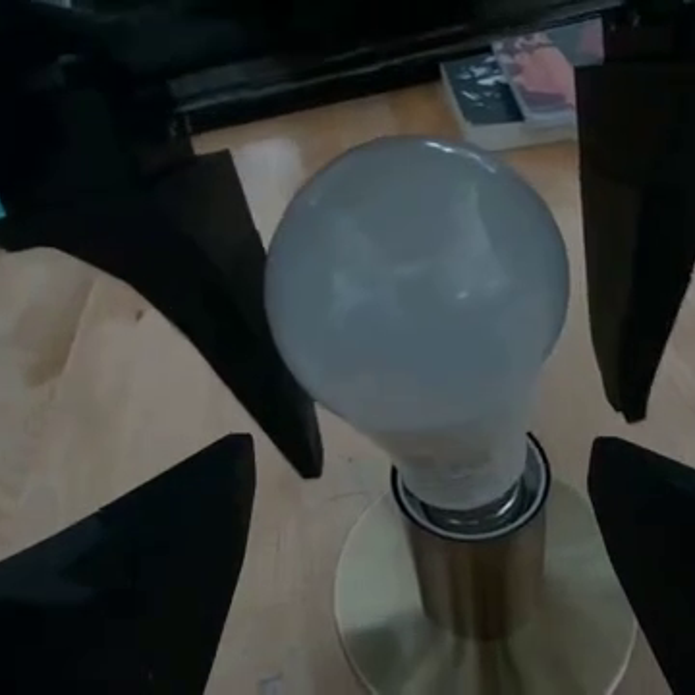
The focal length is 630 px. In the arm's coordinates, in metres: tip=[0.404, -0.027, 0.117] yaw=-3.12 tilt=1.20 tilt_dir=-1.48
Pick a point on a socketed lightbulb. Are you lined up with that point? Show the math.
Socketed lightbulb: pixel (417, 292)
Where the gripper would land if lowered straight down: below the picture
Gap right in the picture ≈ 0.004 m
Gap up in the picture ≈ 0.018 m
Picture right, in the arm's axes = (cos(yaw), sin(yaw)) = (cos(-3.12), sin(-3.12)) = (-1.000, -0.022)
Picture up, in the arm's axes = (-sin(yaw), cos(yaw)) = (0.022, -1.000)
Move = gap right · picture right + gap up · picture up = 0.004 · (-1.000, -0.022) + 0.018 · (0.022, -1.000) = (-0.004, -0.018) m
Goal = tip + move = (0.404, -0.027) + (-0.004, -0.018) = (0.400, -0.045) m
Distance to move = √((-0.004)² + (-0.018)²) = 0.018 m
Lined up (within 0.02 m)? 0.018 < 0.02, so yes
